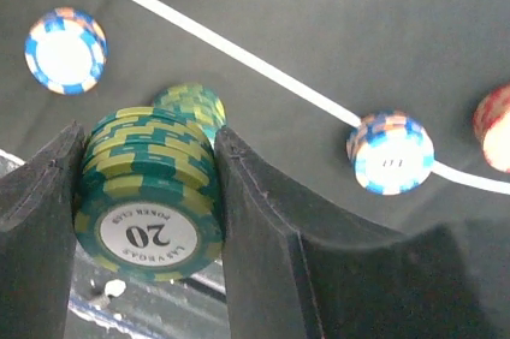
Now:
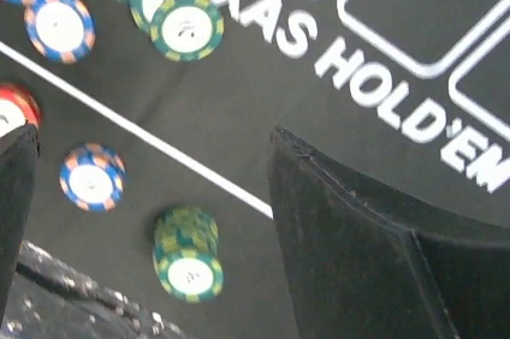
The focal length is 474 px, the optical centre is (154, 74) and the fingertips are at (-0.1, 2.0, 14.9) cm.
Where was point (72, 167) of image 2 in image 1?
[39, 38]
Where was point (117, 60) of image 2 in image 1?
out of view
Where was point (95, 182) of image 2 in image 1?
[69, 55]
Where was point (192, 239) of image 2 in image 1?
[194, 114]
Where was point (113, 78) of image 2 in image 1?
out of view
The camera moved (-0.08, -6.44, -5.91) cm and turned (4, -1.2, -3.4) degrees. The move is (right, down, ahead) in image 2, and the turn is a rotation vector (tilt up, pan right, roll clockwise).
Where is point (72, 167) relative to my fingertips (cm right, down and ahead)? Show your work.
In image 1: (39, 38)
Lens distortion: small
Without the rotation = (39, 38) rotated by (-4, 1.2, 3.4) degrees = (51, 65)
Parallax in y = 65 - 167 = -102 px
Pixels from centre = 65 - 74 = -9 px
Depth = (focal length · move down - pixels from centre · move ahead) / parallax = (474 · (-6.44) - (-9) · (-5.91)) / (-102) = (-3052.56 - 53.19) / (-102) = -3105.75 / (-102) = 30.4 cm
Right of the camera = (x - centre x) · depth / focal length = (72 - 154) · 30.4 / 474 = -5.3 cm
Down from the camera = (y - centre y) · depth / focal length = (167 - 74) · 30.4 / 474 = 6.0 cm
From the fingertips = (right, down, depth) - fingertips = (-5.3, 6.0, 30.4) - (-0.1, 2.0, 14.9) = (-5.2, 4.0, 15.5) cm
Between the fingers? no
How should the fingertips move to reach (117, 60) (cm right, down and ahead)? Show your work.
In image 1: out of view, so can't triangulate
Estimated depth ≈ 27.9 cm
Right of the camera = (x - centre x) · depth / focal length = (117 - 154) · 27.9 / 474 = -2.2 cm
Down from the camera = (y - centre y) · depth / focal length = (60 - 74) · 27.9 / 474 = -0.8 cm
From the fingertips = (right, down, depth) - fingertips = (-2.2, -0.8, 27.9) - (-0.1, 2.0, 14.9) = (-2.1, -2.8, 13.0) cm
Between the fingers? no
